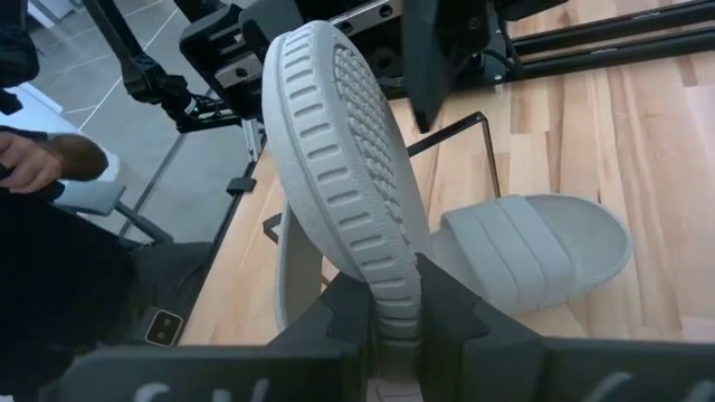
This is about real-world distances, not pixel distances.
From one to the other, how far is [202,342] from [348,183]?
1.638ft

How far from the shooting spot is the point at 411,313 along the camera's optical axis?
0.084m

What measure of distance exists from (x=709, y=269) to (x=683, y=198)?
0.246 feet

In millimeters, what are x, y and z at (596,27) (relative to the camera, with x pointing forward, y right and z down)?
(496, 335, -243)

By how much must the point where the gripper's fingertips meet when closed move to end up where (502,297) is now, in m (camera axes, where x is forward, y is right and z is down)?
(0.162, 0.101, 0.053)

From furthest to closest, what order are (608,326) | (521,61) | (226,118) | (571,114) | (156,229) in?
(156,229), (226,118), (521,61), (571,114), (608,326)

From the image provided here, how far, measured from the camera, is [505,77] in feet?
1.697

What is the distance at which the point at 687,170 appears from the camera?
14.37 inches

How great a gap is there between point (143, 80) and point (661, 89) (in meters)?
0.824

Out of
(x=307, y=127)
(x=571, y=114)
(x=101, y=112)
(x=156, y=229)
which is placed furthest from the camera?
(x=101, y=112)

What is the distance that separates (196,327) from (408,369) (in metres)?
0.502

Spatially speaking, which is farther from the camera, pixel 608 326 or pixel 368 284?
pixel 608 326

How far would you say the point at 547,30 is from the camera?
544 millimetres

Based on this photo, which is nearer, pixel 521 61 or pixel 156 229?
pixel 521 61

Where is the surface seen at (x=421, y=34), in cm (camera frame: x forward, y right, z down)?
(13.8, 2.6, -6.5)

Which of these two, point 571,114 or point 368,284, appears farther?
point 571,114

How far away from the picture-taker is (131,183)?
2632mm

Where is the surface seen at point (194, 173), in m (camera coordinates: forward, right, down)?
(2.334, -1.030, -0.190)

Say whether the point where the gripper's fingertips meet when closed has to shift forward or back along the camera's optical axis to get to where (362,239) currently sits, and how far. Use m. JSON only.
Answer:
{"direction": "back", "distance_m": 0.028}

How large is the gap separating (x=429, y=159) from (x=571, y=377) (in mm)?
485

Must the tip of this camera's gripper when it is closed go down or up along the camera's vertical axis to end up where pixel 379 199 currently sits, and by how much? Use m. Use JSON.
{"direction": "up", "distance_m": 0.019}

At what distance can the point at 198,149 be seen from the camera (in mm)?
2490

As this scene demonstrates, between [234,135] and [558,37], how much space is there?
2.171m

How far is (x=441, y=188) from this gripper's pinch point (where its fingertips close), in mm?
380

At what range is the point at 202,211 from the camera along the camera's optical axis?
6.817 feet

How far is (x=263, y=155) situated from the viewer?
0.667 m

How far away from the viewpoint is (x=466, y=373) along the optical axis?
0.199 ft
